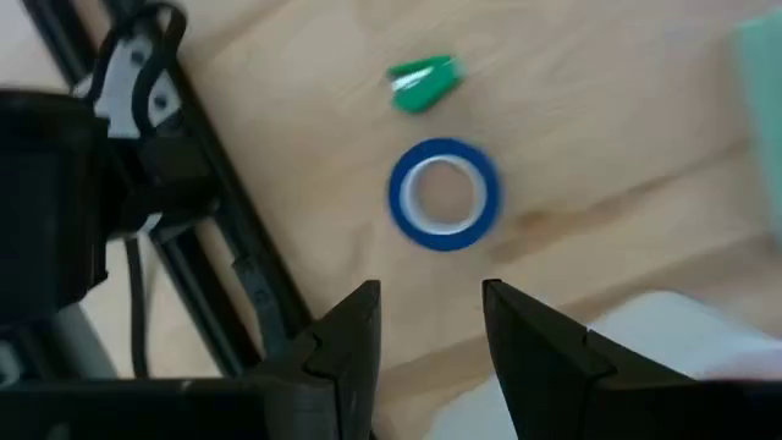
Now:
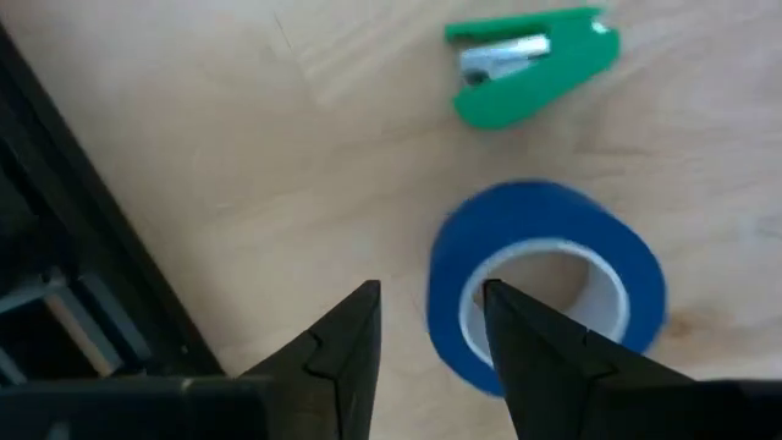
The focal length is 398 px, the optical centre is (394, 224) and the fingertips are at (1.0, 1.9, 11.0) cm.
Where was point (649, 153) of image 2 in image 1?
[495, 120]
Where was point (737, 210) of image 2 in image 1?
[547, 146]
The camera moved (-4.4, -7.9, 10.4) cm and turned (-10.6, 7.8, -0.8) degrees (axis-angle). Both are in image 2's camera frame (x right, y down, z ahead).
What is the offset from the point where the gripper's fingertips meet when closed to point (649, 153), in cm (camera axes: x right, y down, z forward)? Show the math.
Same point in image 1: (495, 120)
Lens distortion: small
With the camera's turn undone = (495, 120) rotated by (10.6, -7.8, 0.8) degrees = (446, 41)
Parallax in x = 446 - 649 = -203 px
Pixels from centre = 446 - 394 = 52 px
Depth = (focal length · move right - pixels from centre · move ahead) / parallax = (398 · (-4.4) - 52 · 10.4) / (-203) = (-1751.2 - 540.8) / (-203) = -2292 / (-203) = 11.3 cm
Right of the camera = (x - centre x) · depth / focal length = (649 - 394) · 11.3 / 398 = 7.2 cm
Down from the camera = (y - centre y) · depth / focal length = (153 - 224) · 11.3 / 398 = -2.0 cm
Offset = (right, down, depth) - fingertips = (7.2, -2.0, 11.3) - (1.0, 1.9, 11.0) = (6.2, -3.9, 0.3) cm
Would the fingertips close on that exact spot? no
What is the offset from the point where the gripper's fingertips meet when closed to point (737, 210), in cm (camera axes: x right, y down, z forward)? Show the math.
Same point in image 1: (547, 146)
Lens distortion: small
With the camera's turn undone = (547, 146) rotated by (10.6, -7.8, 0.8) degrees = (495, 73)
Parallax in x = 495 - 737 = -242 px
Pixels from centre = 495 - 394 = 101 px
Depth = (focal length · move right - pixels from centre · move ahead) / parallax = (398 · (-4.4) - 101 · 10.4) / (-242) = (-1751.2 - 1050.4) / (-242) = -2801.6 / (-242) = 11.6 cm
Right of the camera ≈ 10.2 cm
Down from the camera ≈ -0.4 cm
Offset = (right, down, depth) - fingertips = (10.2, -0.4, 11.6) - (1.0, 1.9, 11.0) = (9.2, -2.3, 0.6) cm
Would the fingertips close on that exact spot? no
